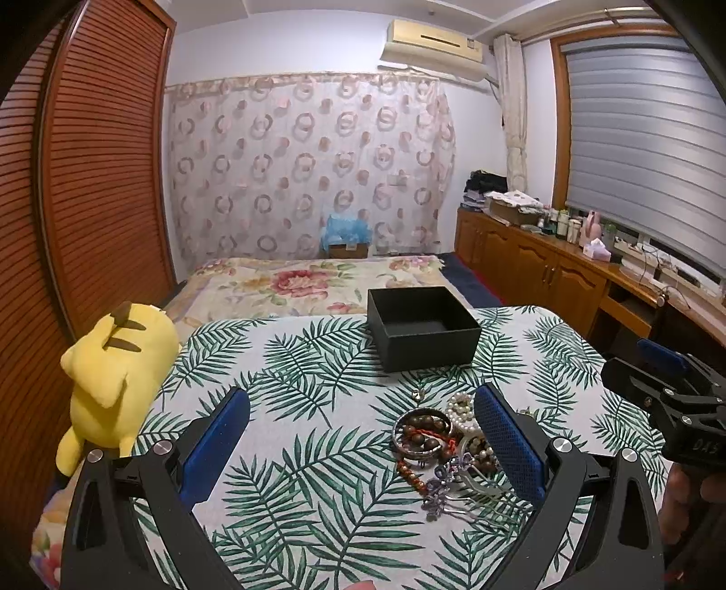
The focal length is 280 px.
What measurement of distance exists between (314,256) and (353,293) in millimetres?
1123

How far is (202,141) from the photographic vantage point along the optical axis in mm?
1585

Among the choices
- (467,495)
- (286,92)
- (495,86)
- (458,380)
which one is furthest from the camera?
(495,86)

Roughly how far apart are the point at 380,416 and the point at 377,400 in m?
0.023

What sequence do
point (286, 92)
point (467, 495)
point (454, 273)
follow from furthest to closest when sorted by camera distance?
point (286, 92) > point (454, 273) > point (467, 495)

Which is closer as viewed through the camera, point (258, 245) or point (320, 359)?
point (320, 359)

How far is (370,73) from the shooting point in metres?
1.589

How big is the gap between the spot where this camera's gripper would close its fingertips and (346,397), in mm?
188

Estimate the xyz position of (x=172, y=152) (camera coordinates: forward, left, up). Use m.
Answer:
(1.546, 1.495, 1.231)

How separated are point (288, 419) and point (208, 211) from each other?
2139 millimetres

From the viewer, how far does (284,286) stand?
4.028 feet

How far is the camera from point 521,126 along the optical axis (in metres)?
1.618

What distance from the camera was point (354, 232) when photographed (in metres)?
2.116

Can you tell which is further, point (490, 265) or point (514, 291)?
point (490, 265)

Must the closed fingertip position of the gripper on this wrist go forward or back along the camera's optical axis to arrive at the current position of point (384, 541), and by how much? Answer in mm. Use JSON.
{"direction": "forward", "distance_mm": 32}

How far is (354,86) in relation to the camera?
5.357ft

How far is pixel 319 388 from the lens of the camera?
318mm

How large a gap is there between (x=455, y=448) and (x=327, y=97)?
2.265 meters

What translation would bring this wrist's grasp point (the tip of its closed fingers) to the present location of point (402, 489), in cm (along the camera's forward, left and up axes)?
(7.6, -3.4, -12.2)

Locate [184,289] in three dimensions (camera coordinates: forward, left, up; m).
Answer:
(1.102, 0.827, 0.091)

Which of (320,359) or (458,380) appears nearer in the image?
(458,380)

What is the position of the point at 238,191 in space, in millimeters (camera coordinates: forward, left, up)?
(1848, 952, 899)

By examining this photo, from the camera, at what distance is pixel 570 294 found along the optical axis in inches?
46.75

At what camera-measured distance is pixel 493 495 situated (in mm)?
191

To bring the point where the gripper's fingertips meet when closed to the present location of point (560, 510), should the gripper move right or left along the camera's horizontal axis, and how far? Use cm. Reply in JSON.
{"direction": "right", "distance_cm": 4.4}

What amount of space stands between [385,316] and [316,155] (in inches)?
74.22

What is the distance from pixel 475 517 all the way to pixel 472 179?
2428 millimetres
